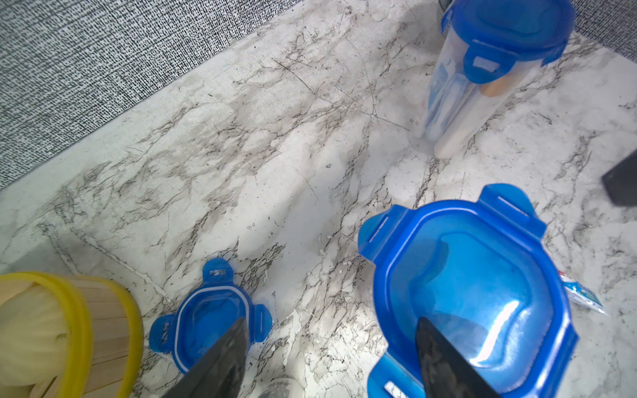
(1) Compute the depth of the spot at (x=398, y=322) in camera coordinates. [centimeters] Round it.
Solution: 10 centimeters.
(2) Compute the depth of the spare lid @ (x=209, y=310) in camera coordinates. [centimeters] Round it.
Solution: 23 centimeters.
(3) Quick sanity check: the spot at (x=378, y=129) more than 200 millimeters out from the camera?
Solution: Yes.
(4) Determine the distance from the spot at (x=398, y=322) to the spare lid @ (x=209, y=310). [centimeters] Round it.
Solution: 21 centimeters.
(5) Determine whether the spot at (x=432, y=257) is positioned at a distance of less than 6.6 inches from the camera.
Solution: Yes.
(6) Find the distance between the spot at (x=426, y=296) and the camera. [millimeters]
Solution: 105 millimeters.
